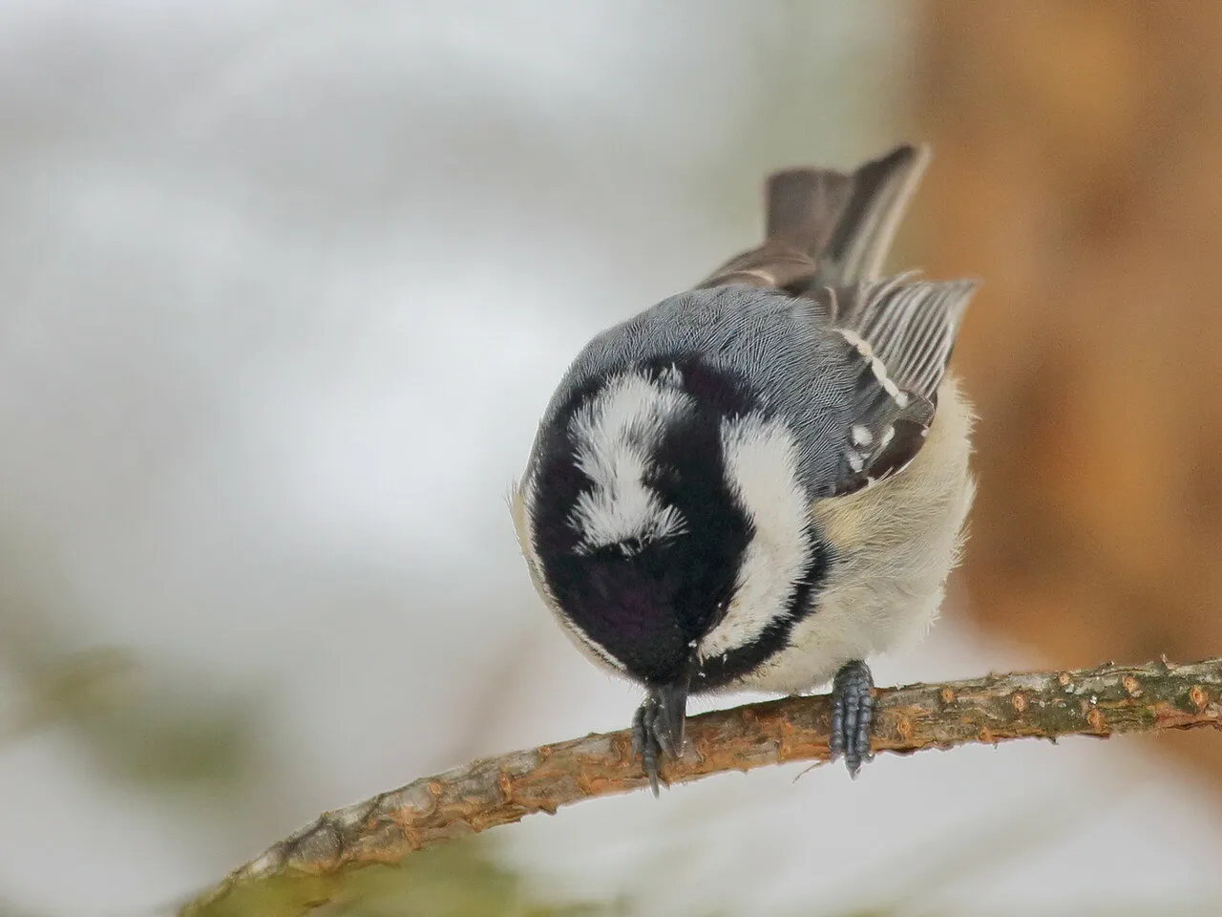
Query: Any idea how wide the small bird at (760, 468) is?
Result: Roughly 4.8 cm.
